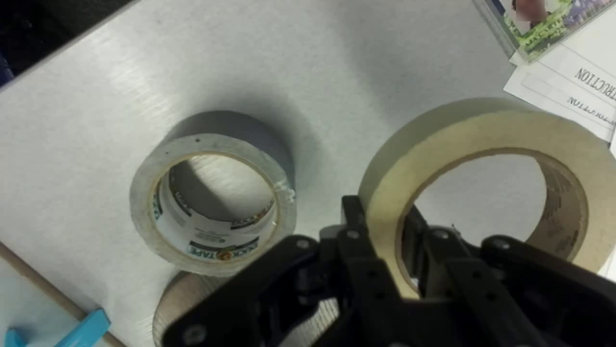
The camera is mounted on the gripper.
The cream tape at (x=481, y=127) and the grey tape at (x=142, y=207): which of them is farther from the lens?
the grey tape
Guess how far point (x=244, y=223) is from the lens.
The camera is 27.1 centimeters from point (x=244, y=223).
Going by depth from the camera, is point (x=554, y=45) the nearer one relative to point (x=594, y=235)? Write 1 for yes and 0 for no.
0
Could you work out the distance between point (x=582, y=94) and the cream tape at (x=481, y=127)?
~18.4 centimeters
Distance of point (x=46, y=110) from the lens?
Around 23.4 centimeters.
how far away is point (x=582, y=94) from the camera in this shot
The depth is 25.2 centimeters.
